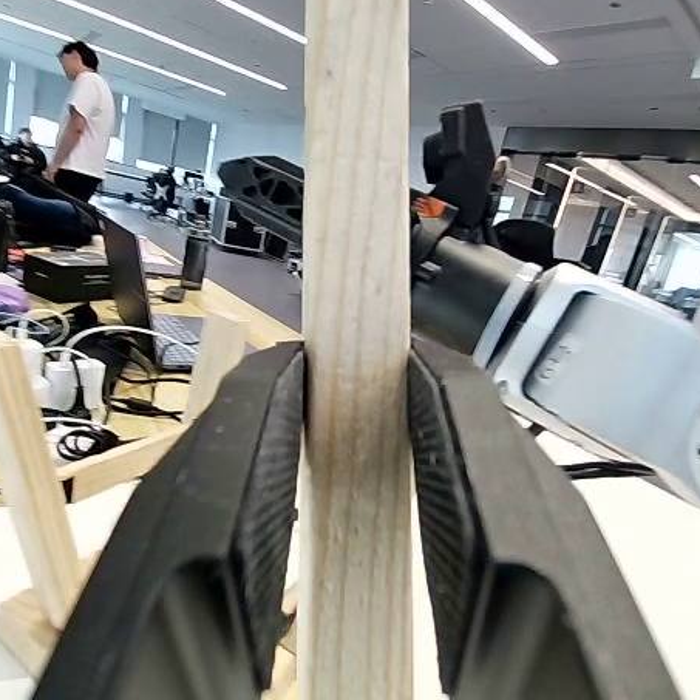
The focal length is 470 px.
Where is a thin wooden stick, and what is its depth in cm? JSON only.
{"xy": [356, 652], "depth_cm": 9.8}
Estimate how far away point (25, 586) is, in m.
0.38
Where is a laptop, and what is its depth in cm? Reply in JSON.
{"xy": [170, 351], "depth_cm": 93.2}
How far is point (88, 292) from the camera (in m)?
1.16
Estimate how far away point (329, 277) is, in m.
0.09
